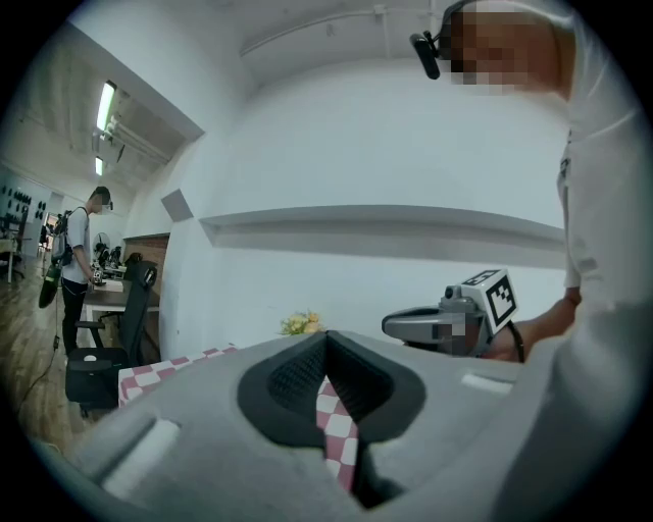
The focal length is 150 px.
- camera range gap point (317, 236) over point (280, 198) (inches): 4
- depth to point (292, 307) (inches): 28
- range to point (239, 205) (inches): 28
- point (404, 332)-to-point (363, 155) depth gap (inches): 15
